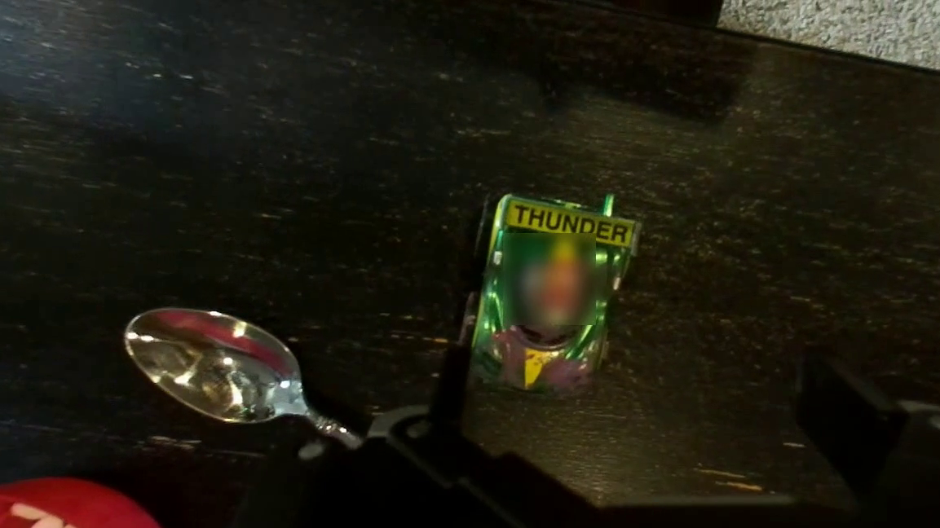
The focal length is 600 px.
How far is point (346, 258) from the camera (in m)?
0.257
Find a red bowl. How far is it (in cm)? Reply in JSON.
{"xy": [121, 522], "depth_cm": 23.9}
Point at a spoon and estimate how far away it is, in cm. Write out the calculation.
Location: (214, 365)
Edges: (227, 421), (264, 330)
Apparent size = √((264 - 227)² + (421 - 330)²) = 98 px
Actual size ≈ 4.1 cm
Distance = focal length × actual size / apparent size = 600 × 4.1 / 98 = 25.1 cm
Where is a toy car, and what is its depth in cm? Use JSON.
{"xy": [543, 358], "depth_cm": 23.5}
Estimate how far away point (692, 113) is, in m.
0.258
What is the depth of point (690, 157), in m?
0.260
